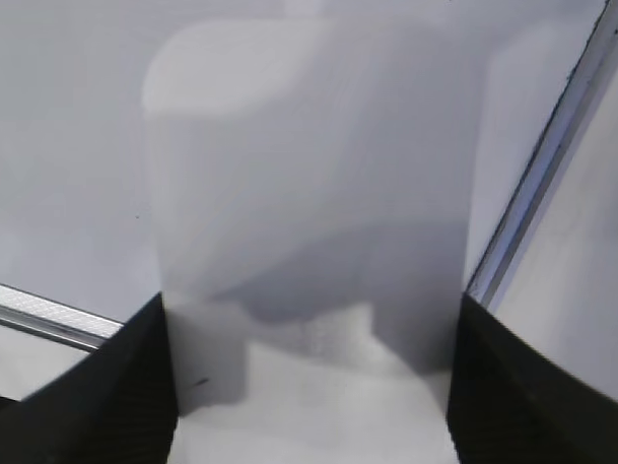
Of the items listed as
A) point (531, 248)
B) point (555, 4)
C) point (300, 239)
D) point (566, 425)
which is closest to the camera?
point (566, 425)

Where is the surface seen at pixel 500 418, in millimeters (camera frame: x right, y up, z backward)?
(31, -30, -81)

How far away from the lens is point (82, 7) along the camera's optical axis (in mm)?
217

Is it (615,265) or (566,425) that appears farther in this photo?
(615,265)

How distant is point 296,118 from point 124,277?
176 millimetres

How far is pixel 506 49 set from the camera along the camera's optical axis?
8.91 inches

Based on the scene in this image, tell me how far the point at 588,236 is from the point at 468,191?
2.96 inches

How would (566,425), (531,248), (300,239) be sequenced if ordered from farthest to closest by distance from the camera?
(531,248)
(300,239)
(566,425)

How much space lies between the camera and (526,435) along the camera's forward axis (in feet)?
0.233

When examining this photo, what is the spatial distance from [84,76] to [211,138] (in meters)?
0.150

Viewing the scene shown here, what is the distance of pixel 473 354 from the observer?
0.092 meters

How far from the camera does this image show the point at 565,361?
289 mm

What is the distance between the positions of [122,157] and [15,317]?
9.5cm

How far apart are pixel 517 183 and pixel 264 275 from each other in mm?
182

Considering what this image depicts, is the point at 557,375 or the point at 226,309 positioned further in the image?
the point at 226,309

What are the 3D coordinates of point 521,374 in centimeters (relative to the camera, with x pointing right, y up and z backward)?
(3.4, -2.3, -8.1)

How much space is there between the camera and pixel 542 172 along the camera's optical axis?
24.8 centimetres

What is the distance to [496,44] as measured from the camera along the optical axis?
0.740 ft

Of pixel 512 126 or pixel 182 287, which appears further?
pixel 512 126

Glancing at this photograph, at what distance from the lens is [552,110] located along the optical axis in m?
0.238

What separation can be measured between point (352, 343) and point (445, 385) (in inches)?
0.91

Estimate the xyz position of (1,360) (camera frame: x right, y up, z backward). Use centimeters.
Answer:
(-15.5, -6.5, -25.7)

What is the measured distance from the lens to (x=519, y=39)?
0.225m
